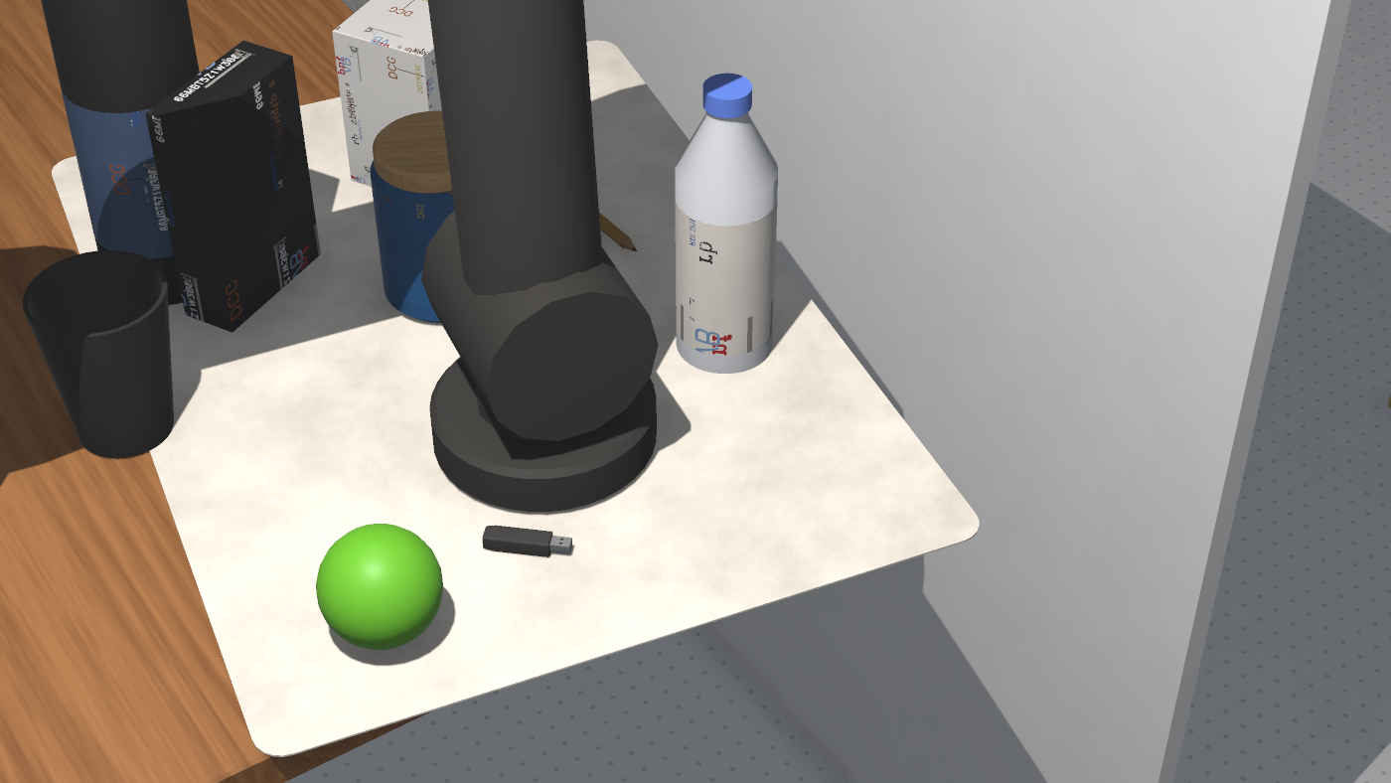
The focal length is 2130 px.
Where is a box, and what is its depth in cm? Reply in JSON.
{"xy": [235, 184], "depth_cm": 137.7}
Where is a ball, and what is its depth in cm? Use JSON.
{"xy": [380, 586], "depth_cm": 116.4}
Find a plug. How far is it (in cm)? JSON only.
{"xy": [525, 541], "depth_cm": 126.2}
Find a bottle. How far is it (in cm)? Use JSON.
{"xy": [725, 234], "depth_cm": 132.2}
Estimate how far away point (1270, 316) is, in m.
1.482
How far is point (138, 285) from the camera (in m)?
1.324
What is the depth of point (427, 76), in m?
1.467
